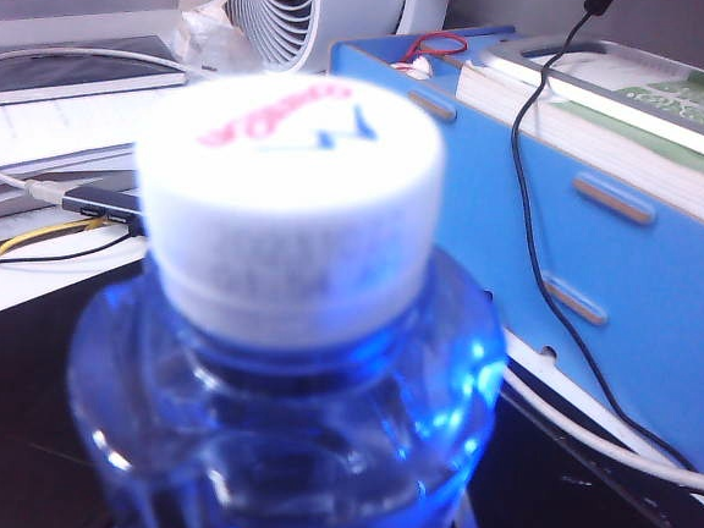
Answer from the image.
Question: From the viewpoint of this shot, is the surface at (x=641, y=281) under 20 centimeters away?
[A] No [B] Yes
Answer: [A]

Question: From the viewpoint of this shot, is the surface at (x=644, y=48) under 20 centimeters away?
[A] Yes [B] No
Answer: [B]

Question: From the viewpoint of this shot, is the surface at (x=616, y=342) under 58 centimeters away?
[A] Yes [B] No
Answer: [A]

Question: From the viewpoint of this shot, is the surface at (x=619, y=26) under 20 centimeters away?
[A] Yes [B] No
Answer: [B]

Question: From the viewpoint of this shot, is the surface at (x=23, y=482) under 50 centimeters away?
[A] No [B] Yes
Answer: [B]

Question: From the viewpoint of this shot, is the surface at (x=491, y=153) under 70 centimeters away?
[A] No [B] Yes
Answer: [B]

